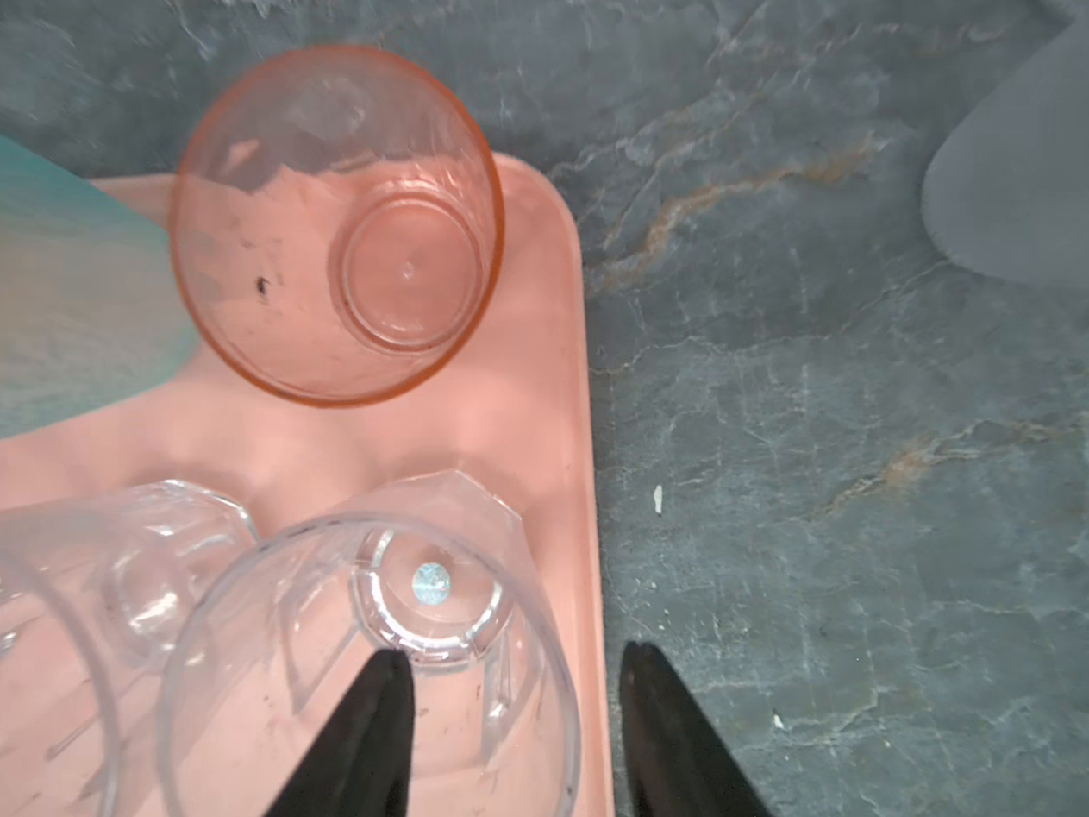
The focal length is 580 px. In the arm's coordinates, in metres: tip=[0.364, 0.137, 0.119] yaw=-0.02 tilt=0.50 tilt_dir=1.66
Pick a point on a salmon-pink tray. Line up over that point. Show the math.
Salmon-pink tray: at (494, 421)
Where the gripper would land: (526, 511)
Error right in the picture ≈ -0.012 m
Error up in the picture ≈ 0.029 m
Picture right, in the arm's axes = (cos(yaw), sin(yaw)) = (cos(-0.02), sin(-0.02)) = (1.000, -0.020)
Picture up, in the arm's axes = (-sin(yaw), cos(yaw)) = (0.020, 1.000)
Move = error right · picture right + error up · picture up = -0.012 · (1.000, -0.020) + 0.029 · (0.020, 1.000) = (-0.011, 0.029) m
New position = tip + move = (0.364, 0.137) + (-0.011, 0.029) = (0.353, 0.166) m
Distance to move = √((-0.011)² + 0.029²) = 0.031 m
Lined up before moving (within 0.02 m)? 0.031 ≥ 0.02, so no
